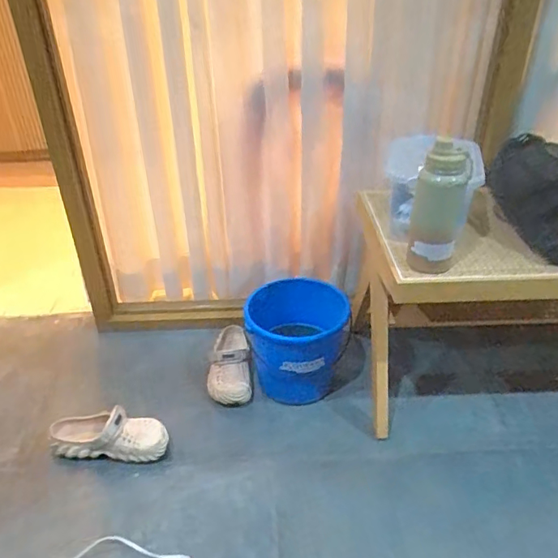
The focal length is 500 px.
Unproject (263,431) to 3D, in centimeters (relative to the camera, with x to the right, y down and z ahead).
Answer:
(-3.7, 37.8, 124.9)

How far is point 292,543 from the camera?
1.022 m

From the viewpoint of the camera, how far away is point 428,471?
1128 millimetres

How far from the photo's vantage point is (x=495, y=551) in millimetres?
987

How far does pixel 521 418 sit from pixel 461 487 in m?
0.276

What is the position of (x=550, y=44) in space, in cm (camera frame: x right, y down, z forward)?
(66.6, -57.7, 123.5)

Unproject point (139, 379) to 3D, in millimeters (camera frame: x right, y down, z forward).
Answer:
(-377, 271, 1363)

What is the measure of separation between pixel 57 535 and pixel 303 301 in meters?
0.782

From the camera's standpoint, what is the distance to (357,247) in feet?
5.065

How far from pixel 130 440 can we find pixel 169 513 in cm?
18.8

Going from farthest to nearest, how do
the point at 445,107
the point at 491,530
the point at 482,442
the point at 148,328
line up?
the point at 148,328, the point at 445,107, the point at 482,442, the point at 491,530

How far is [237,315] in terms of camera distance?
1554mm

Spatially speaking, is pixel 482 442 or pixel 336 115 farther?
pixel 336 115

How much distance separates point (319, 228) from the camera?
171.0 centimetres

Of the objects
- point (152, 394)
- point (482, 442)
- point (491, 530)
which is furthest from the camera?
point (152, 394)

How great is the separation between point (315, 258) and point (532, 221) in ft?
2.585

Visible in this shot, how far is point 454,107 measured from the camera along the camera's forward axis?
144.5cm

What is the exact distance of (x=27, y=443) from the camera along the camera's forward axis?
4.074 ft

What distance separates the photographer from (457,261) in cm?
102.3

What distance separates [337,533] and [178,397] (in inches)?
20.47

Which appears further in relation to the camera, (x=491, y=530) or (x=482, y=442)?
(x=482, y=442)

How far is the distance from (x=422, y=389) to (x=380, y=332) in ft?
0.904

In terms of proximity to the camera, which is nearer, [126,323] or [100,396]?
[100,396]
